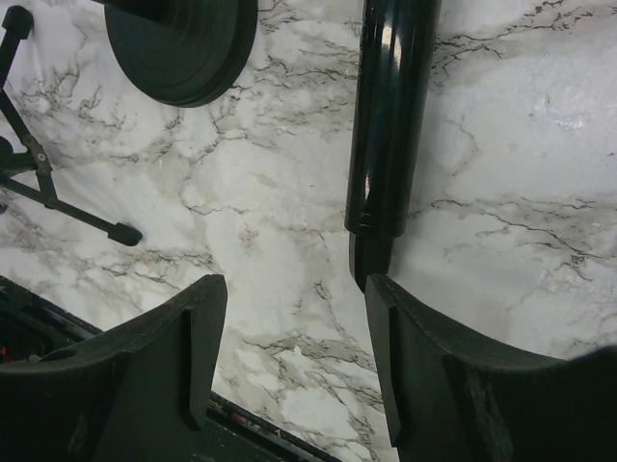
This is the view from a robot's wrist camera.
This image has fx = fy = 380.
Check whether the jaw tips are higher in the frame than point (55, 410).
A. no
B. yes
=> B
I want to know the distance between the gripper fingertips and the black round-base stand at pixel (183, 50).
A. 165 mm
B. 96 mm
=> A
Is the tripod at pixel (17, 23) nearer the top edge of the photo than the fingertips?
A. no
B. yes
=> B
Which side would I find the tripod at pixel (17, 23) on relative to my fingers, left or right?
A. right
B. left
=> B
